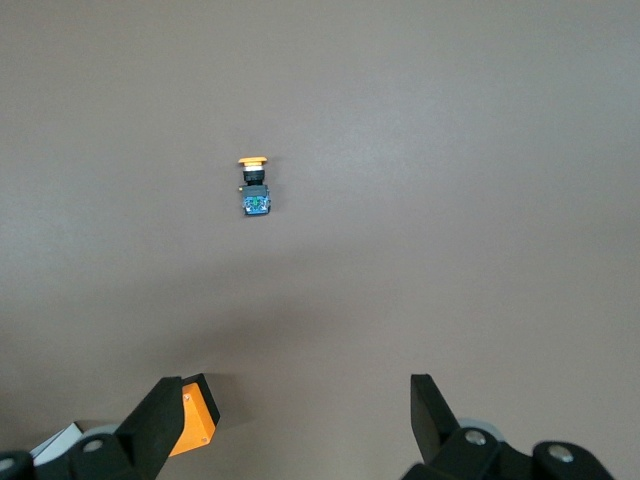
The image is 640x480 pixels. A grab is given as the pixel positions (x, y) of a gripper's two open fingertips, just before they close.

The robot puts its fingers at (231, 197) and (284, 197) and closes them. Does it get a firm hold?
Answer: Yes

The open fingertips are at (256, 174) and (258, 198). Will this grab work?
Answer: No

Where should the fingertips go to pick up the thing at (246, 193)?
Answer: [[237, 187], [276, 185]]

